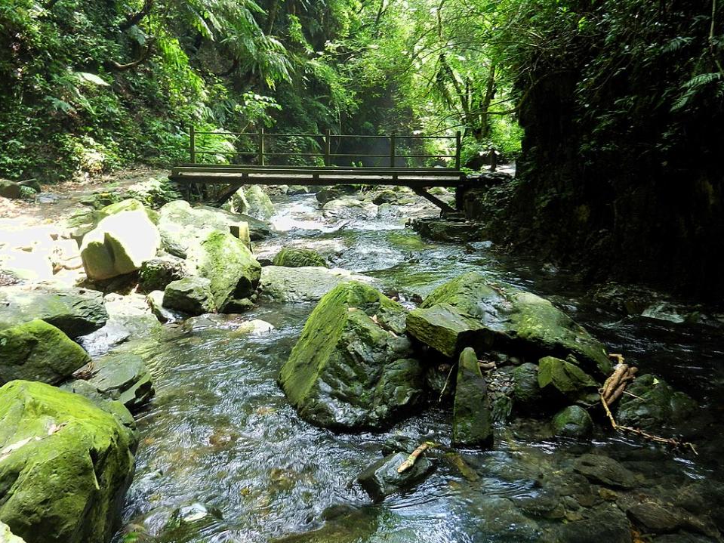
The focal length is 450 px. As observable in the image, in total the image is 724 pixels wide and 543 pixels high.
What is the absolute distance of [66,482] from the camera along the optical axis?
2.06 m

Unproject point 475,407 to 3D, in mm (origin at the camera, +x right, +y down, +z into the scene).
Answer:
(850, 1013, 3364)

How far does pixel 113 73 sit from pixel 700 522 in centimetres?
1694

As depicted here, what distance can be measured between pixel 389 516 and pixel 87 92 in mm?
14138

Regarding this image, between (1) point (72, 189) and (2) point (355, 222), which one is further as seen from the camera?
(2) point (355, 222)

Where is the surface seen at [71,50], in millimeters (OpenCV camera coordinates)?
(-8100, -6145, 12573)

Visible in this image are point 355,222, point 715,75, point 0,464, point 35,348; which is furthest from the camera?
point 355,222

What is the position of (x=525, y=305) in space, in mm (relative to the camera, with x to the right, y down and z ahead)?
(1612, 336, 4458)

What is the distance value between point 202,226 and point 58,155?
206 inches

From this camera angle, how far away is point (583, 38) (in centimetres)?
712

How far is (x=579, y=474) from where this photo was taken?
2917 millimetres

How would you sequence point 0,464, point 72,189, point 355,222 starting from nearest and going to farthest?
1. point 0,464
2. point 72,189
3. point 355,222

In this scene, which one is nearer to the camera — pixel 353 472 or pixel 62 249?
pixel 353 472

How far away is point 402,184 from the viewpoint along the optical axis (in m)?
12.4

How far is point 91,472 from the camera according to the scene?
2.18m

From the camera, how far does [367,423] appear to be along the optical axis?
3.50 metres

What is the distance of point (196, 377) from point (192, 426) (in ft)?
3.01

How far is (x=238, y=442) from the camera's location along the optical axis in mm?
3419

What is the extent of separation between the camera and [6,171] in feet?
32.5

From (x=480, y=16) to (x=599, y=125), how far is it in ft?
21.0

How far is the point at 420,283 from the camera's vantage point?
290 inches

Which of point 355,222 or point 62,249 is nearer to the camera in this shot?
point 62,249

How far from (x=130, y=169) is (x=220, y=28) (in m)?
6.38
